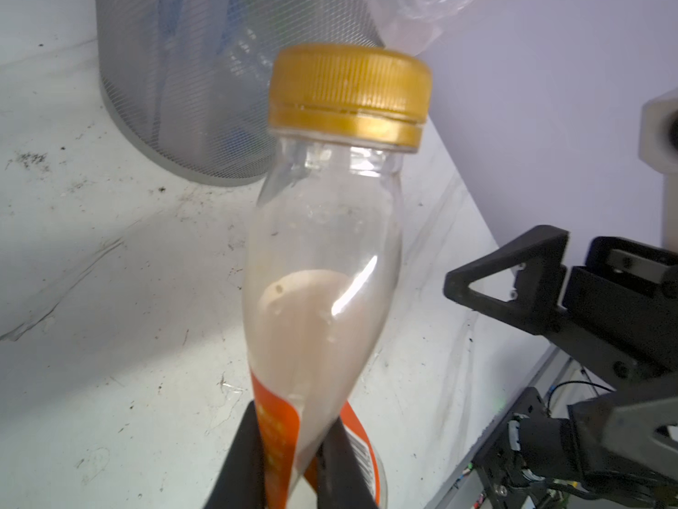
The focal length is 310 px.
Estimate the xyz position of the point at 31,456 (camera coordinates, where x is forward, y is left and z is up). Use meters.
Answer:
(0.167, 0.188, -0.116)

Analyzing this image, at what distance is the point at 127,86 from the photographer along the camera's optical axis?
0.227 metres

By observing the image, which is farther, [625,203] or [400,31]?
[625,203]

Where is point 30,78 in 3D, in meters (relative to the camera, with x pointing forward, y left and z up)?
(0.231, 0.275, 0.146)

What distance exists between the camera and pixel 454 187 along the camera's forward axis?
0.656m

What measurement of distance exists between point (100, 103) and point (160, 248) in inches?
5.90

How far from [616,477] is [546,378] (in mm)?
247

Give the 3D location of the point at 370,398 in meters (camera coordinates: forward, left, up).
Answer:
(0.345, -0.030, -0.144)

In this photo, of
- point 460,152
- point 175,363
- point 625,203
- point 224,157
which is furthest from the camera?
point 460,152

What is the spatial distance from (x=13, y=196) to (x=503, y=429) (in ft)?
1.915

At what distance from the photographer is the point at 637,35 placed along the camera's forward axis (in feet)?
1.808

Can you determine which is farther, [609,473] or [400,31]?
[609,473]

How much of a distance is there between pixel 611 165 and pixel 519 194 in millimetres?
137

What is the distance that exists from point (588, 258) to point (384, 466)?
24.9 centimetres

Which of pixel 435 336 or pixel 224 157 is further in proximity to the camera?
pixel 435 336

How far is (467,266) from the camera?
207mm

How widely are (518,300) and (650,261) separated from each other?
2.51 inches

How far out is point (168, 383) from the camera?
0.227m

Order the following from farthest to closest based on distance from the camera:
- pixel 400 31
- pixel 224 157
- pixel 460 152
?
pixel 460 152
pixel 224 157
pixel 400 31

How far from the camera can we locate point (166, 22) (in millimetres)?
177

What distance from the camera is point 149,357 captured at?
225mm

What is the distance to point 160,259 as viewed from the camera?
0.253 m

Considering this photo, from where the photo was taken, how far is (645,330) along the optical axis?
184 millimetres
